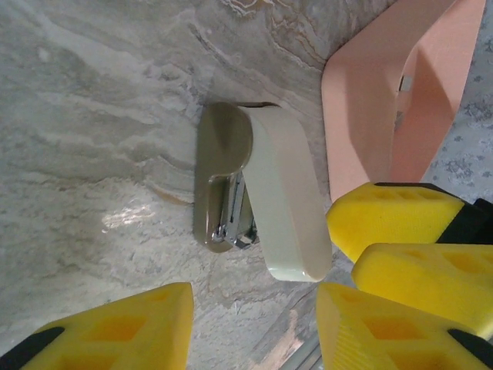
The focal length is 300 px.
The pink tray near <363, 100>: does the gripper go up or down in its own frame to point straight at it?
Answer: In the gripper's frame, the vertical direction toward the pink tray near <363, 100> is up.
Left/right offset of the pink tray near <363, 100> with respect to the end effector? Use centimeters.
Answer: For the pink tray near <363, 100>: 5.5 cm to the right.
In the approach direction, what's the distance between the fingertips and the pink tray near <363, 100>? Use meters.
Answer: Around 0.088 m forward.
